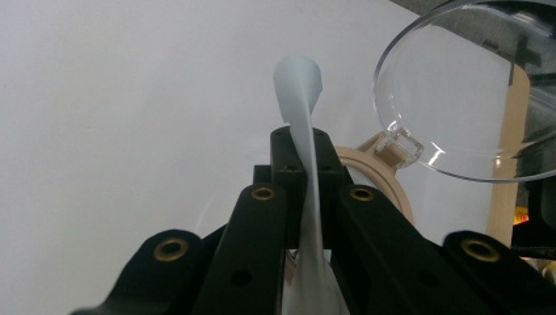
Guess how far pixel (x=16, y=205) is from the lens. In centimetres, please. 20.0
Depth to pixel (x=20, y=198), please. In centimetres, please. 20.2
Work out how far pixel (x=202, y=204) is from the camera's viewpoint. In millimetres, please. 223
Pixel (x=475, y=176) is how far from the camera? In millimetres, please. 127
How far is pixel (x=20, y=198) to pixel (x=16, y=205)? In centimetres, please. 0.5
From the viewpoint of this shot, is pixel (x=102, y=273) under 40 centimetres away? yep
